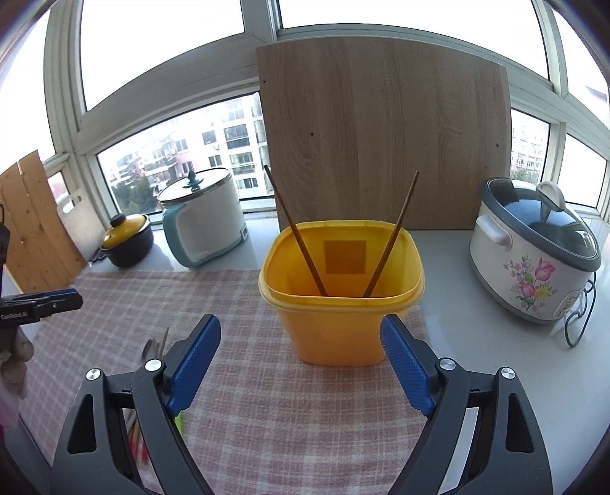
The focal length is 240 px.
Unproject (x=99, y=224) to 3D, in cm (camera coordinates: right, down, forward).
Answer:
(-72.7, -10.6, 61.1)

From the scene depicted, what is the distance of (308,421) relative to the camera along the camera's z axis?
21.1 centimetres

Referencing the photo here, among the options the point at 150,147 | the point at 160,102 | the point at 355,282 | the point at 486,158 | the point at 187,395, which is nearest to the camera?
the point at 187,395

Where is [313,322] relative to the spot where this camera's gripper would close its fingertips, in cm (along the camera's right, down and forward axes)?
(0.9, 2.1, 6.2)

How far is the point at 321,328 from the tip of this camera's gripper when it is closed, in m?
0.07

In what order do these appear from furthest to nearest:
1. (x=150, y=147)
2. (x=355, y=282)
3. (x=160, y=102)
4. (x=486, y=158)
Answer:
(x=150, y=147)
(x=160, y=102)
(x=486, y=158)
(x=355, y=282)

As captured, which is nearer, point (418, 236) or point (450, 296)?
point (450, 296)

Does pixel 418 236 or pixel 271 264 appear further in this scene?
pixel 418 236

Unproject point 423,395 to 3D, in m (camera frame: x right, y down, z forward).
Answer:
(0.041, 0.048, 0.060)

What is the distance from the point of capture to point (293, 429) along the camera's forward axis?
0.20 meters

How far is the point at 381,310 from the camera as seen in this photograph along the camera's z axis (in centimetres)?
16.1

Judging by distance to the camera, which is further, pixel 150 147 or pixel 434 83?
pixel 150 147

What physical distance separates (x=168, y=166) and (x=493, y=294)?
0.83m

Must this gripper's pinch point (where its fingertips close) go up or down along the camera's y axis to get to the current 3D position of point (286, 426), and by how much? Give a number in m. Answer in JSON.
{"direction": "down", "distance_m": 0.155}

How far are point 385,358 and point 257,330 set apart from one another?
7.05 inches

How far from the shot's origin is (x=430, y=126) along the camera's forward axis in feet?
1.17

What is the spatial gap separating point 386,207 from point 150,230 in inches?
22.86

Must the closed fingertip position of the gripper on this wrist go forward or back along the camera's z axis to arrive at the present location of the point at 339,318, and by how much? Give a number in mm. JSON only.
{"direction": "forward", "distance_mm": 50}

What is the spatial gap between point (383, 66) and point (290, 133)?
23.0cm

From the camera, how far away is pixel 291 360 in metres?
0.28

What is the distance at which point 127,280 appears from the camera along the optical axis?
1.464 ft

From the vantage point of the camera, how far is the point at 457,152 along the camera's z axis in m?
0.37

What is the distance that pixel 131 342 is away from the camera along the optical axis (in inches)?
12.17

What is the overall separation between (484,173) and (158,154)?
2.802 ft

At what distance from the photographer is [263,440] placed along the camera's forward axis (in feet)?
0.64

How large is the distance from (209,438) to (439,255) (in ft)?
1.55

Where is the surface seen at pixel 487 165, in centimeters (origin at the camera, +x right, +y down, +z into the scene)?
(40.9, -19.2, 36.4)
